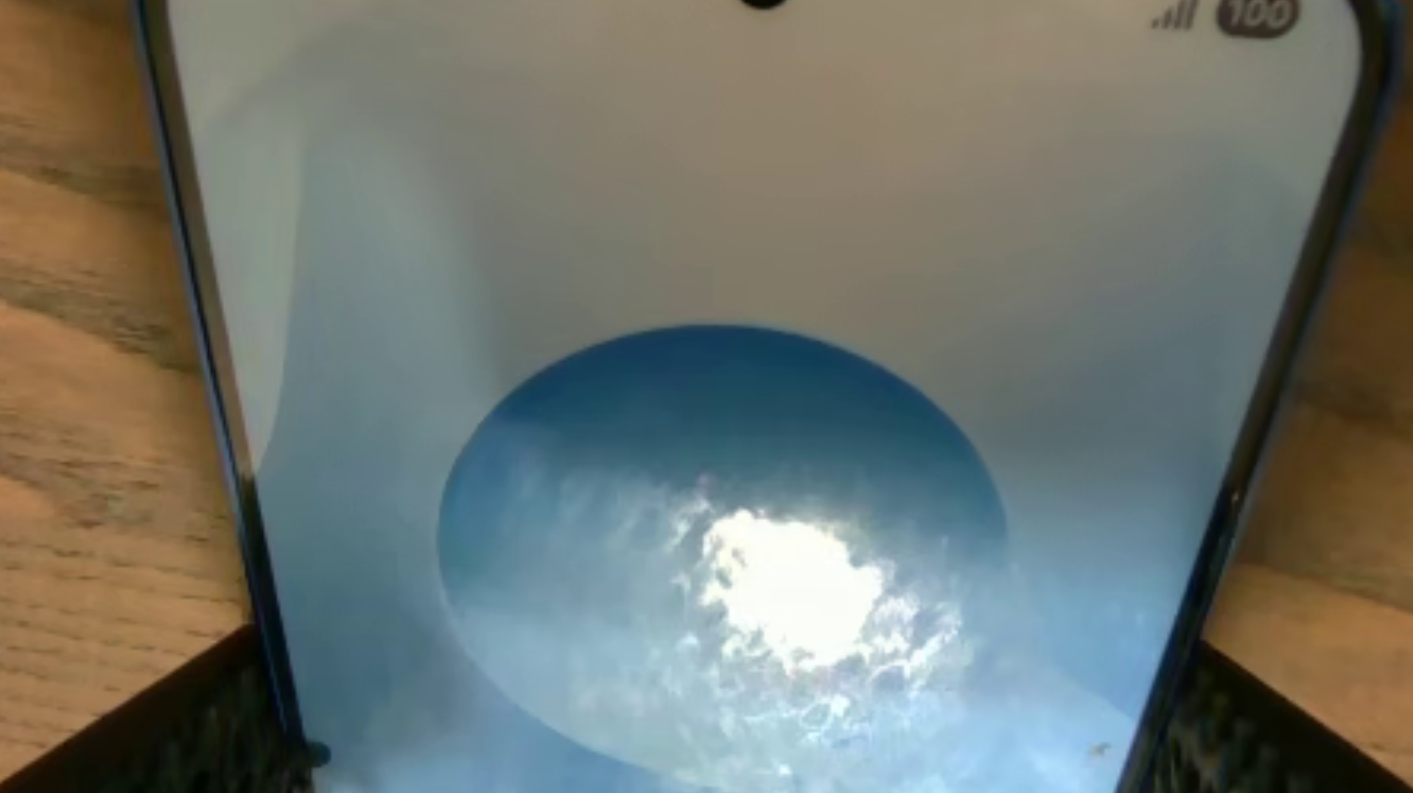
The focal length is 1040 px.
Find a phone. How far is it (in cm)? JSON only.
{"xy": [765, 208], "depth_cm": 6.8}
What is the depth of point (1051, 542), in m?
0.079
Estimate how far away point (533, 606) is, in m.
0.082
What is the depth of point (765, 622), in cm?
8.2
